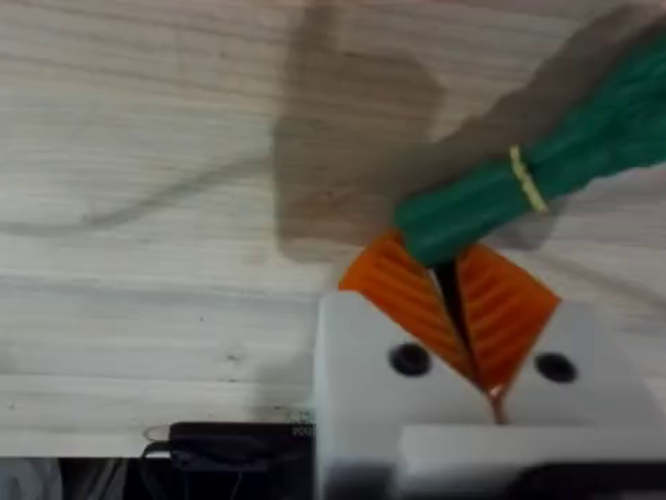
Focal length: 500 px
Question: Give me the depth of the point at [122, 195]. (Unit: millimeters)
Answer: 169 mm.

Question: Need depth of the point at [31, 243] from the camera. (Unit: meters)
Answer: 0.180 m.

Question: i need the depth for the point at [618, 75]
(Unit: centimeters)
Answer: 15.1 cm.

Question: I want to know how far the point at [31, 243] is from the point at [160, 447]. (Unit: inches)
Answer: 6.7 in.

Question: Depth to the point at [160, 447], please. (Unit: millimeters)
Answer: 298 mm.

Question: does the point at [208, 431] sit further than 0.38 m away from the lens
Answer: Nope.

